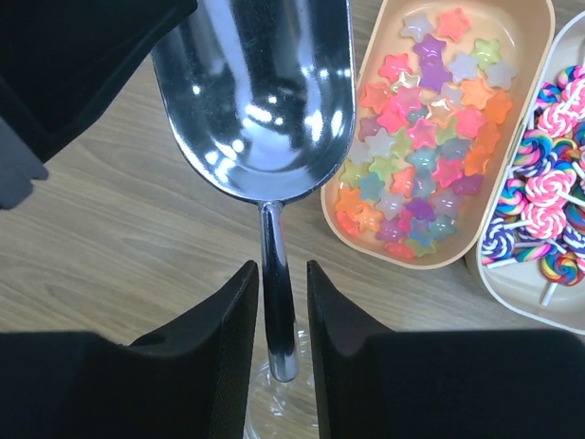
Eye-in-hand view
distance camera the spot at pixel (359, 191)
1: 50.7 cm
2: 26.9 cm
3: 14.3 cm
2

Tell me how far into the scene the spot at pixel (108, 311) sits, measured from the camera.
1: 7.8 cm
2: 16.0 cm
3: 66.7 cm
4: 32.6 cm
4

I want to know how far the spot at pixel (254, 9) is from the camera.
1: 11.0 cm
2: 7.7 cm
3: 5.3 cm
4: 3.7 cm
1

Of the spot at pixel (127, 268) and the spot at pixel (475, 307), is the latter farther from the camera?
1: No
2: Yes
1

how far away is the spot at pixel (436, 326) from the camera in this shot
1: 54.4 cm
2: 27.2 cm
2

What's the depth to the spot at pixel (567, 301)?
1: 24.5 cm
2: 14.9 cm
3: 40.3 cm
1

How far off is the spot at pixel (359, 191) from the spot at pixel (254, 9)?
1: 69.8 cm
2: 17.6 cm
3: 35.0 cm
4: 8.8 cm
2

